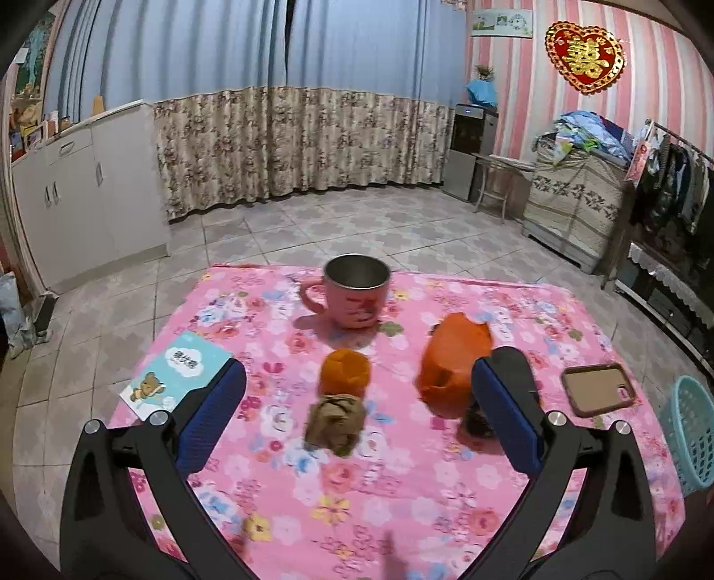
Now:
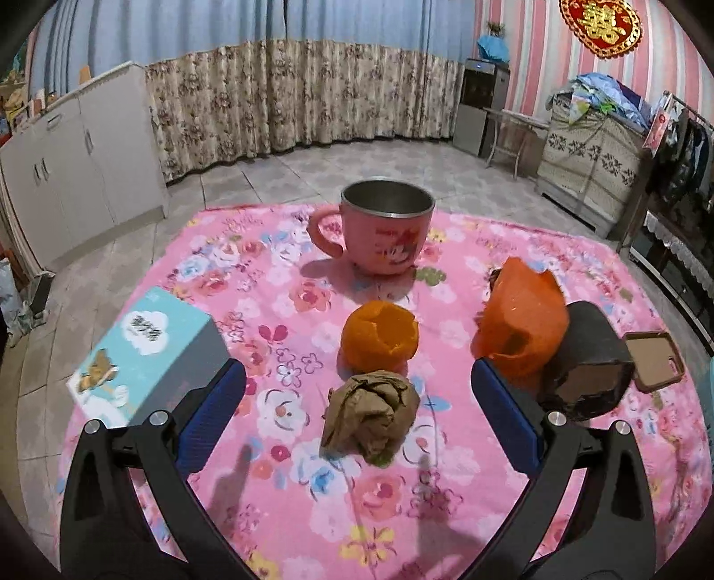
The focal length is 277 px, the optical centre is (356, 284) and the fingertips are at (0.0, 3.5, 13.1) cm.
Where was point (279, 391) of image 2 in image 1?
[276, 407]
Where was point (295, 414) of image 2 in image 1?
[287, 421]
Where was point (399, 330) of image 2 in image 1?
[356, 368]
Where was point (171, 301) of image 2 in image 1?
[201, 341]
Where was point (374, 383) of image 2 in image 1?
[337, 400]
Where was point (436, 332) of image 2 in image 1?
[390, 370]
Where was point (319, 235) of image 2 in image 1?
[307, 298]
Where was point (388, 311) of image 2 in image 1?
[349, 355]
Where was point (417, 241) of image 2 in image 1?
[377, 304]
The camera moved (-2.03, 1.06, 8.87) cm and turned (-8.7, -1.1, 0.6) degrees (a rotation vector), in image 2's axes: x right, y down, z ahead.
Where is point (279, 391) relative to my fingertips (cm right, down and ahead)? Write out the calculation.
Match in image 1: (276, 407)
Lens distortion: too large to triangulate
Depth ~ 16.5 cm
Right of the camera ~ -5.0 cm
Down from the camera ~ 7.0 cm
From the fingertips = (right, down, depth) - fingertips = (-5.0, 7.0, 16.5) - (0.0, 3.5, 13.1) = (-5.0, 3.5, 3.4) cm
Between the fingers? no
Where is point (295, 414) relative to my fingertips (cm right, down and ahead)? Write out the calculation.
Match in image 1: (287, 421)
Lens distortion: too large to triangulate
Depth ~ 15.4 cm
Right of the camera ~ -3.8 cm
Down from the camera ~ 8.0 cm
From the fingertips = (right, down, depth) - fingertips = (-3.8, 8.0, 15.4) - (0.0, 3.5, 13.1) = (-3.8, 4.5, 2.3) cm
Between the fingers? no
